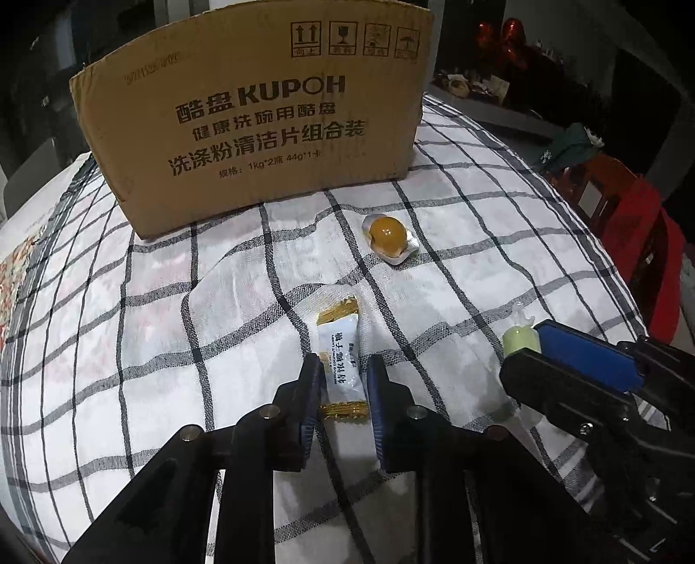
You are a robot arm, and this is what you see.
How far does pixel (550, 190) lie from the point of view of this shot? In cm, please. 23.7 cm.
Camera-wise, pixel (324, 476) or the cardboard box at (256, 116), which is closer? Pixel (324, 476).
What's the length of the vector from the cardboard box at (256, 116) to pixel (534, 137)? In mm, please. 3399 mm.
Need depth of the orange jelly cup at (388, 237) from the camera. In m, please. 0.164 m.
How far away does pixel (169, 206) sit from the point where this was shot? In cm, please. 15.7 cm.
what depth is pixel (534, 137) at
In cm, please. 207.0 cm.
